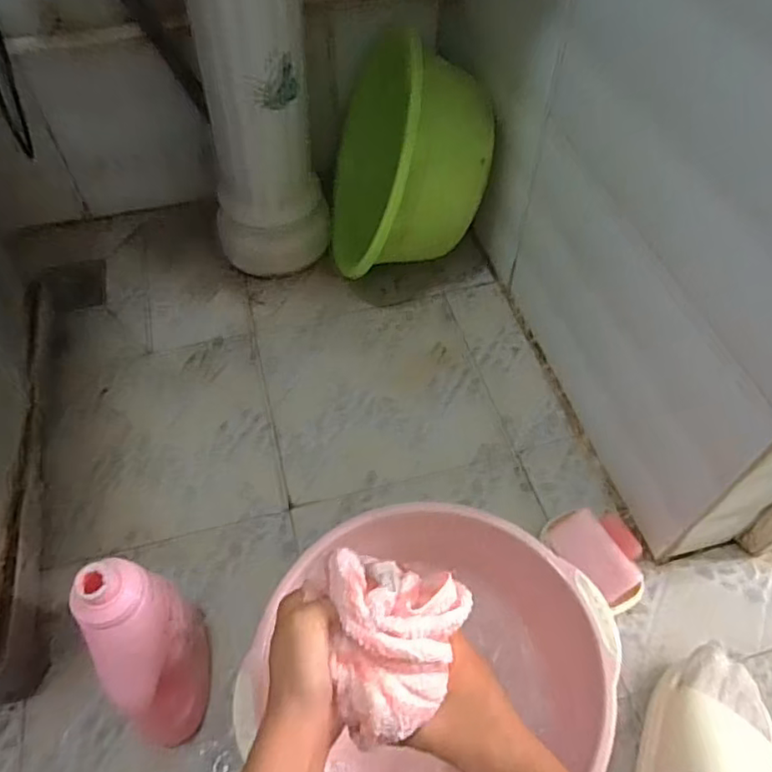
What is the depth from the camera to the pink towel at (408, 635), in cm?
38.6
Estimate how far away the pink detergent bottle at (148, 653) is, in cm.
56.1
